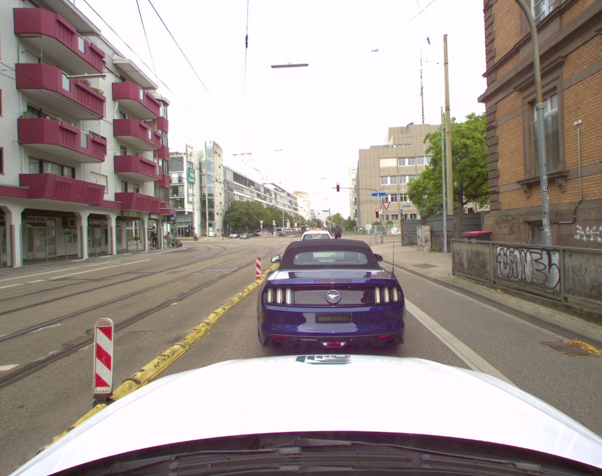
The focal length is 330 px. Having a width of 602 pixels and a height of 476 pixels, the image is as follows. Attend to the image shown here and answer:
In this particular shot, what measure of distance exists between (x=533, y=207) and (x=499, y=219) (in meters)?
1.61

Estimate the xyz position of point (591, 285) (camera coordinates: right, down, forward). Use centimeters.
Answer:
(425, 68, 465)

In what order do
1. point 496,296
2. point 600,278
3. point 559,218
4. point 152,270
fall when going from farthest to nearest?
1. point 152,270
2. point 559,218
3. point 496,296
4. point 600,278

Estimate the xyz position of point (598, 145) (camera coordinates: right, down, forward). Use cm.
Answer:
(704, -216, 741)

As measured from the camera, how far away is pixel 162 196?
109 feet

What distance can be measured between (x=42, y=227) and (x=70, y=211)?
4393mm

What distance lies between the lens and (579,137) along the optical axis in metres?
7.91

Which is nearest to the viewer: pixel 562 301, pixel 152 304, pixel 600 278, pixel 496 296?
pixel 600 278

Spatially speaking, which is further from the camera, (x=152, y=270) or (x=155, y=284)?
(x=152, y=270)

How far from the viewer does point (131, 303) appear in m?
7.60

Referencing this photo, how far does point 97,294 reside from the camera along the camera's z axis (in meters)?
8.86

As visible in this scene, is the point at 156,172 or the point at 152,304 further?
the point at 156,172

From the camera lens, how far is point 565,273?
5.14 m

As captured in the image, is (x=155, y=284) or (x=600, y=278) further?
(x=155, y=284)

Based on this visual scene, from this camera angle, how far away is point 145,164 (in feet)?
88.4

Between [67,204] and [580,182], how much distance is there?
24817 millimetres

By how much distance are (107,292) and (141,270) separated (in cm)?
588

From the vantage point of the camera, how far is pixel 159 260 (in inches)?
778

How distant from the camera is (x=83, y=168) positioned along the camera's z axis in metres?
22.4

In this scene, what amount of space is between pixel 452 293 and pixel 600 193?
13.8 ft

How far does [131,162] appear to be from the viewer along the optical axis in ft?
84.4

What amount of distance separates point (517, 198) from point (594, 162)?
10.1ft

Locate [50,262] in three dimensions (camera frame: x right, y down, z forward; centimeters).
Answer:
(-1474, 137, 2059)
